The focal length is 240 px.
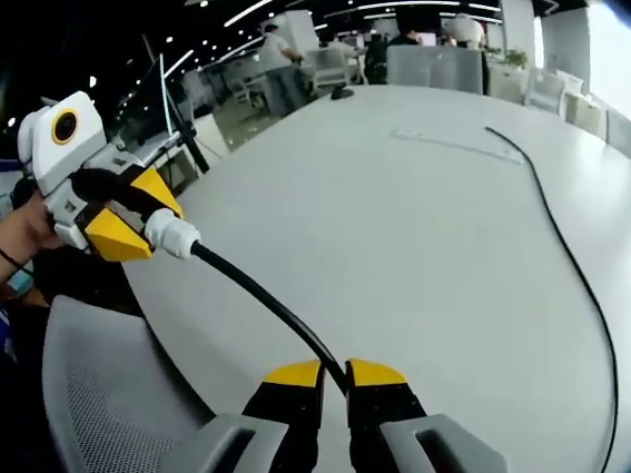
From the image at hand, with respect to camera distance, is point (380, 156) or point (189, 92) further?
point (189, 92)

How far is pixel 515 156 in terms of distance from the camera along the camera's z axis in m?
0.331

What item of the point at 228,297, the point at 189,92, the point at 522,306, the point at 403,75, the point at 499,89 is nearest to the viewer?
the point at 522,306

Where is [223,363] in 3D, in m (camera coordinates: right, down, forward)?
(-0.101, 0.135, 0.213)

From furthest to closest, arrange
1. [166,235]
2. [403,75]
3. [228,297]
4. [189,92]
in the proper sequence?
[189,92]
[403,75]
[228,297]
[166,235]

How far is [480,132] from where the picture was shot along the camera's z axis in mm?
421

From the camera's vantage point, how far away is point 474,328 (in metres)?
0.170

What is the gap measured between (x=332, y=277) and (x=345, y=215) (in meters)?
0.103

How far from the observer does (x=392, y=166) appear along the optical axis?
385 mm

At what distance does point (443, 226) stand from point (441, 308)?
0.114m

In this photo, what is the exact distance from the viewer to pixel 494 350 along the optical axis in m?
0.148

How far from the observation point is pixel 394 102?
0.669m

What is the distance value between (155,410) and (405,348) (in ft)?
0.890

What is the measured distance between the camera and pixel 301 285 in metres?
0.261

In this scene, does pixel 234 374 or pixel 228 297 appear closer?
pixel 234 374

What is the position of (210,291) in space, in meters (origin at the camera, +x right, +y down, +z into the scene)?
(-0.142, 0.072, 0.290)

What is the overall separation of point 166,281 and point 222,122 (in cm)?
473.3

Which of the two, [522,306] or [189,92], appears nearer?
[522,306]

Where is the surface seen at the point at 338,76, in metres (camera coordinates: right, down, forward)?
(0.259, -1.968, 2.393)

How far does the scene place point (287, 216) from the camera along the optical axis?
1.172 feet

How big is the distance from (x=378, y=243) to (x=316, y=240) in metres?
0.080

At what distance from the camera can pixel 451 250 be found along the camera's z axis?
23.6 cm

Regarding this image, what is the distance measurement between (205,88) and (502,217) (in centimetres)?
595.1
